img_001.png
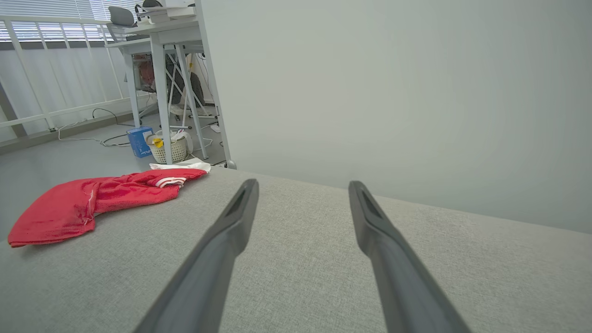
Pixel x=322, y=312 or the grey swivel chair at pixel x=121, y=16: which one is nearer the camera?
In this photo, of pixel x=322, y=312 and the grey swivel chair at pixel x=121, y=16, the one closer to the camera is pixel x=322, y=312.
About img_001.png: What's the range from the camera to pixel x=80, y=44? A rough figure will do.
Along the camera's viewing axis, pixel x=80, y=44 is 213 centimeters out.
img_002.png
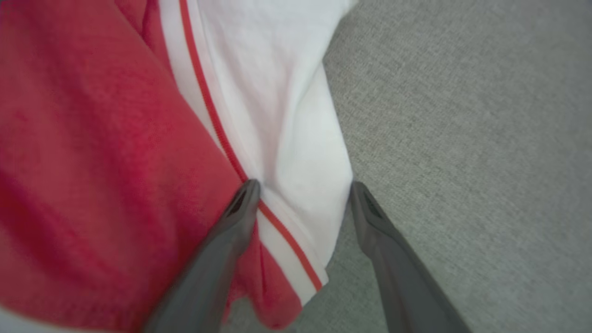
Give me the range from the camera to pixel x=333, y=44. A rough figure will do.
Pixel x=333, y=44 sits 10 centimeters from the camera.
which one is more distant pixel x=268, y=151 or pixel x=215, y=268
Of the pair pixel x=268, y=151 and pixel x=215, y=268, the one farther out is pixel x=268, y=151.
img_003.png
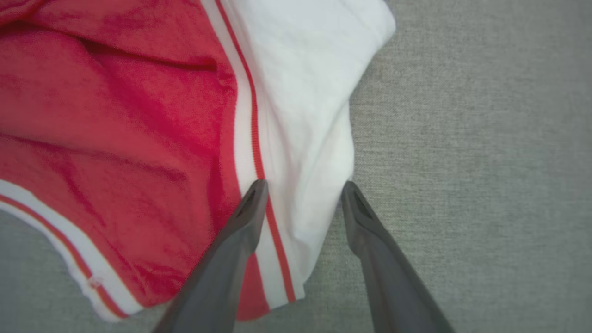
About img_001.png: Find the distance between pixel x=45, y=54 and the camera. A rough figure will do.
The distance between the lens and pixel x=45, y=54 is 194 centimeters.
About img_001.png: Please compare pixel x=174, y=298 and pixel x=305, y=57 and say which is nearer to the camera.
Of pixel x=174, y=298 and pixel x=305, y=57, the camera is closer to pixel x=174, y=298.
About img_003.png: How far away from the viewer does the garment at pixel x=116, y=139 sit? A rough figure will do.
The garment at pixel x=116, y=139 sits 10 centimeters from the camera.
